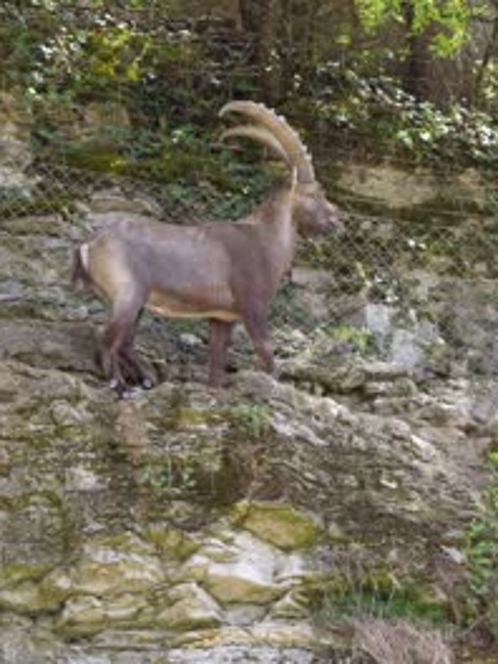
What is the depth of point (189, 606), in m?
6.359
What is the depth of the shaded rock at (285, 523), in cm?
669.1
